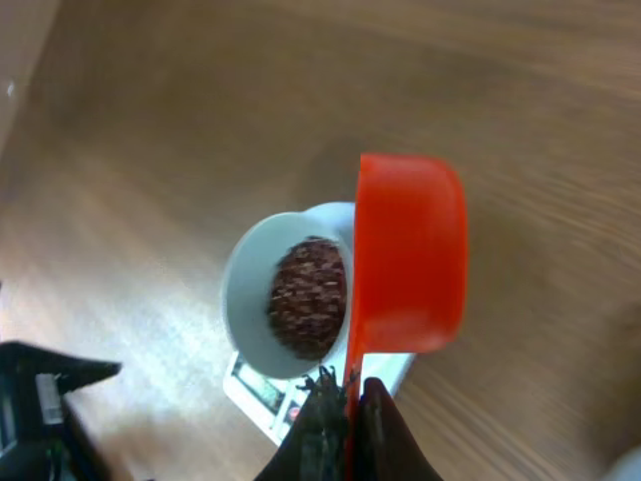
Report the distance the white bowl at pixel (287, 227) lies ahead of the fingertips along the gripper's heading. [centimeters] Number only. 24.2
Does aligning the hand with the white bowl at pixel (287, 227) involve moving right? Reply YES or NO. NO
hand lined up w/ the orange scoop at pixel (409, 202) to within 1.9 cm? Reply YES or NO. NO
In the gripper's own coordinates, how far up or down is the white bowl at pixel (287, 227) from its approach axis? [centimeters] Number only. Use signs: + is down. 6.2
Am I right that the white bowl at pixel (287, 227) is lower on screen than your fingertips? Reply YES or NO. NO
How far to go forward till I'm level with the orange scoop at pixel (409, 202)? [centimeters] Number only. 2.3
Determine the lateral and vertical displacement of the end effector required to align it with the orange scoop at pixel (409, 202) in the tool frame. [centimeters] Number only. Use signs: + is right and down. 1.2, -3.7
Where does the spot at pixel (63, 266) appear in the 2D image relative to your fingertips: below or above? above
